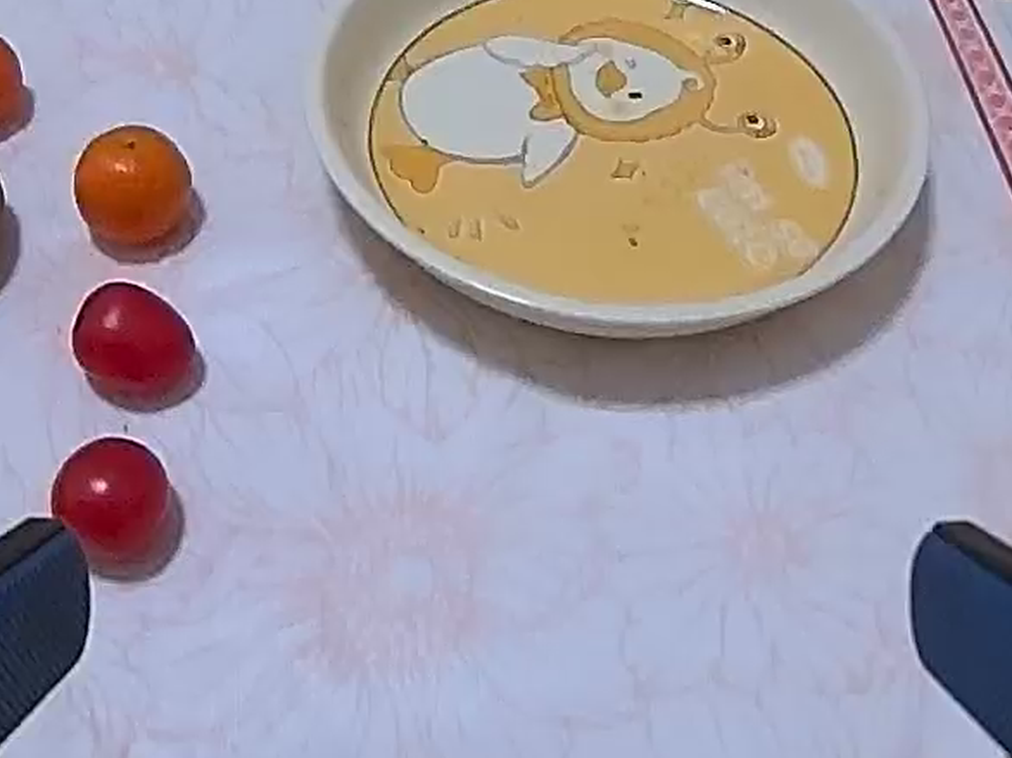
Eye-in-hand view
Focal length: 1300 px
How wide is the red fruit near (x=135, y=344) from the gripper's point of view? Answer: Approximately 3.6 centimeters.
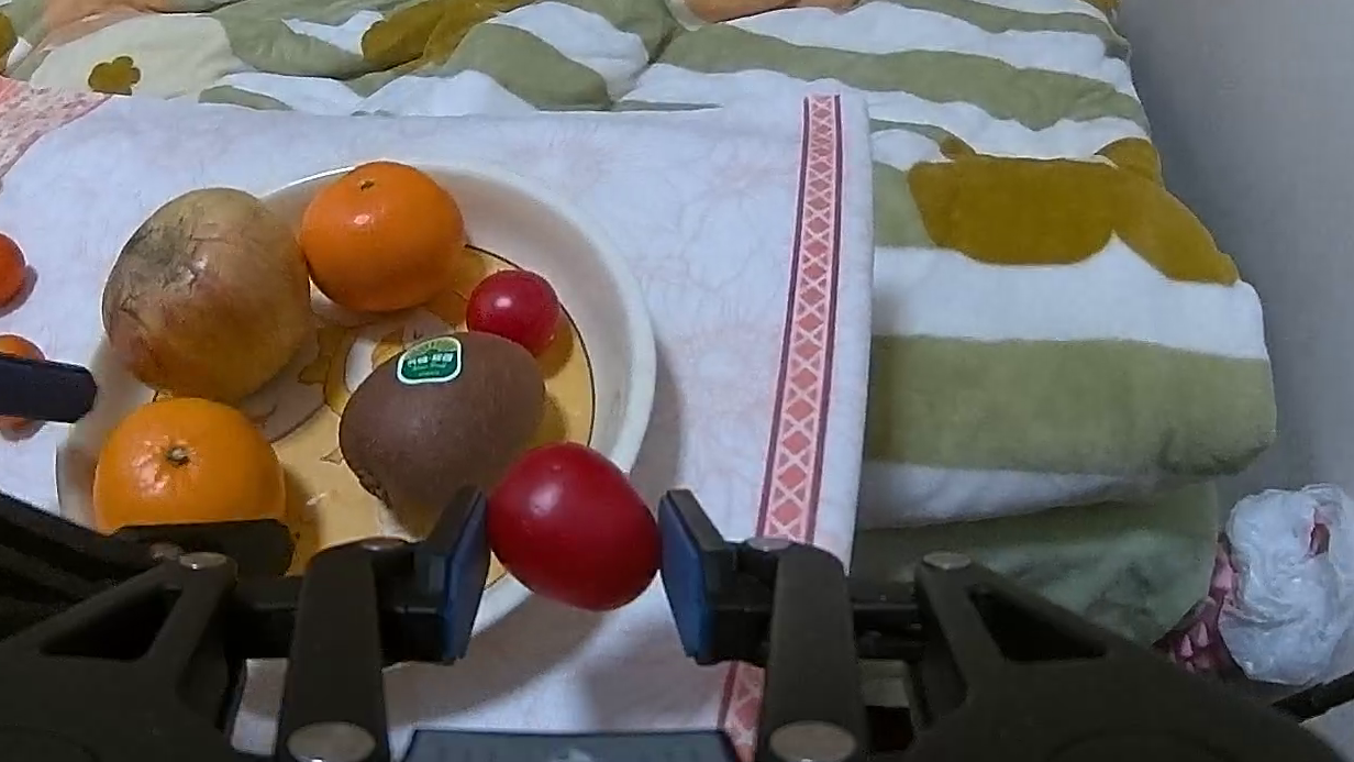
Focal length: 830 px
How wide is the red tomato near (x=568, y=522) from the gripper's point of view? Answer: Approximately 3.2 centimeters.
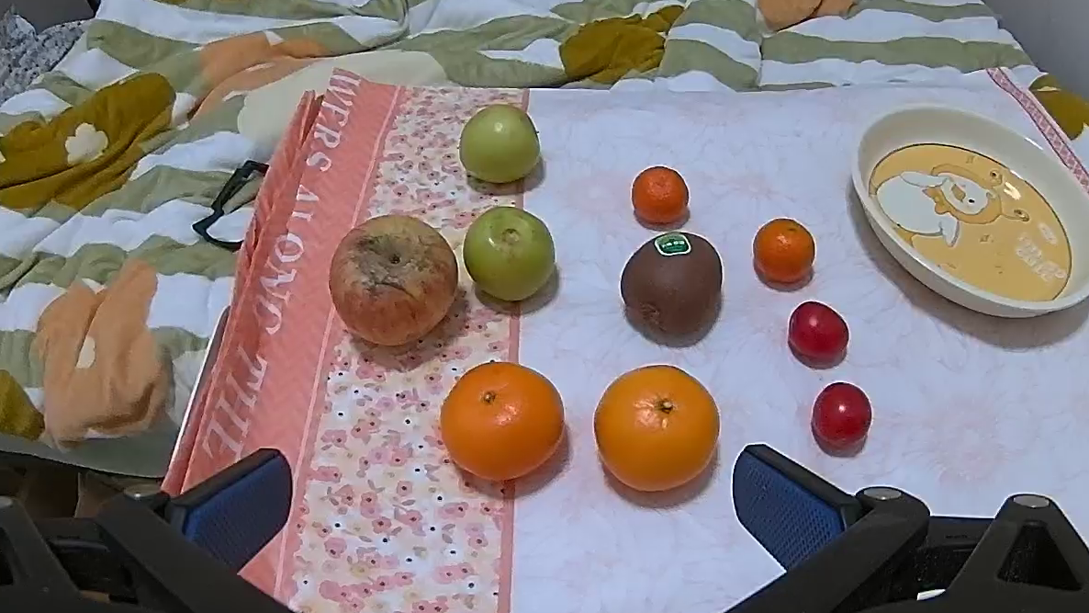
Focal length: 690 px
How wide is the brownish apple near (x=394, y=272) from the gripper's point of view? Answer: Approximately 7.0 centimeters.
